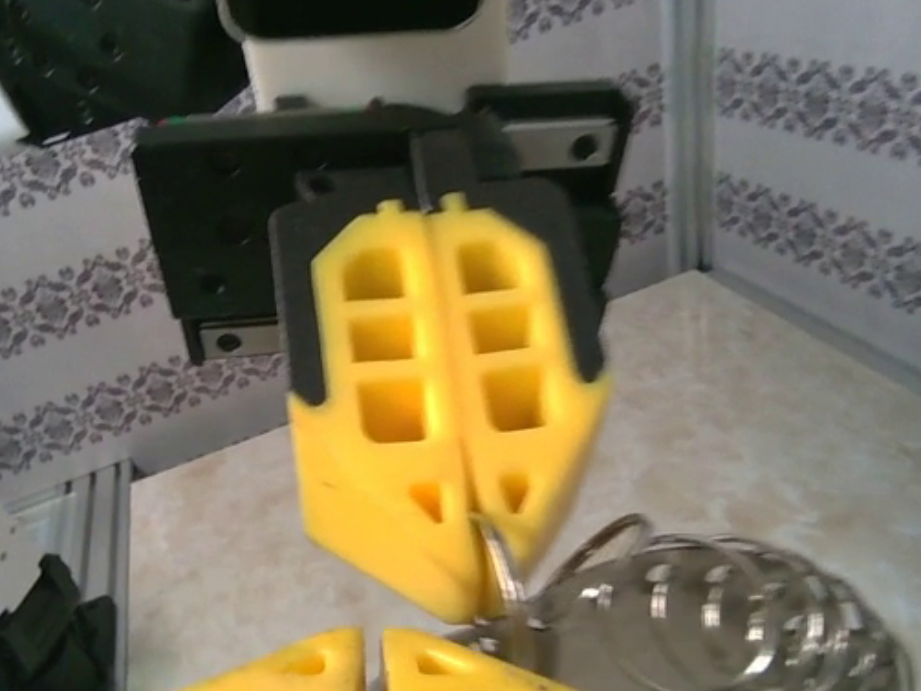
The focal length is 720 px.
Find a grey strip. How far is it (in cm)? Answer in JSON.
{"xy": [888, 264], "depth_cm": 64.3}
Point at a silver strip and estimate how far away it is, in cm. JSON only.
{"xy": [579, 143], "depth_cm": 15.4}
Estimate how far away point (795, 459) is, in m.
0.588
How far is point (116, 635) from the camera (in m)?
0.620
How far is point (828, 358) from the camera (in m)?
0.676
